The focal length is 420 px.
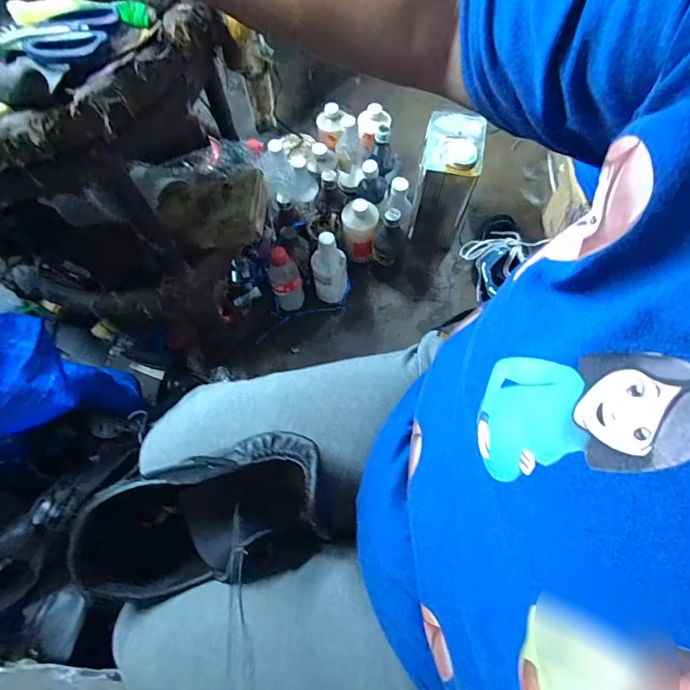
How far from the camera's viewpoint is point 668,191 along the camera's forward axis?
5.55 inches

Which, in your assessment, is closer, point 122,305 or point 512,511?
point 512,511

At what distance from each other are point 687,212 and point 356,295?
0.781m

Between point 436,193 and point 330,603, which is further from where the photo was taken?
point 436,193

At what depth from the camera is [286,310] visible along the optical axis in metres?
0.899

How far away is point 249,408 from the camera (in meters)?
0.384

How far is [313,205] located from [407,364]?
22.53 inches

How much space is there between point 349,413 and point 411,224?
0.672 meters

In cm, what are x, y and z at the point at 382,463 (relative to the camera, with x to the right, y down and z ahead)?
(2.9, 9.3, 33.3)

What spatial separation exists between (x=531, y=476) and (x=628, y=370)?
0.055 metres

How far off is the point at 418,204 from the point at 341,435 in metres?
0.662

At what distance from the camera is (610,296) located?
167 millimetres

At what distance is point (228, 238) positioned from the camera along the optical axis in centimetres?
59.4

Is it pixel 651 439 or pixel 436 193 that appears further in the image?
pixel 436 193

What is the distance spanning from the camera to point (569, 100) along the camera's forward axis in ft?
0.659

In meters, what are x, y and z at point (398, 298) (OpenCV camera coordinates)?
(0.115, -0.099, 0.916)

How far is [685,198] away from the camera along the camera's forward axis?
14.1 centimetres

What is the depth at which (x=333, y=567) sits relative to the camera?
35.3cm

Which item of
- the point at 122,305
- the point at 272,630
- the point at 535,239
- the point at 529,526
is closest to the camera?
the point at 529,526

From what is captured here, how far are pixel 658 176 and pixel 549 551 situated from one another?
140 millimetres

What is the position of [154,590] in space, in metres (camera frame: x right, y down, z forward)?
(-0.152, 0.195, 0.337)

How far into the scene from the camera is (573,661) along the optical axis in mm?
152

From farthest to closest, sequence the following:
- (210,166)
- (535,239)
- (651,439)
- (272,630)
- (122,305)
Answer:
1. (535,239)
2. (210,166)
3. (122,305)
4. (272,630)
5. (651,439)
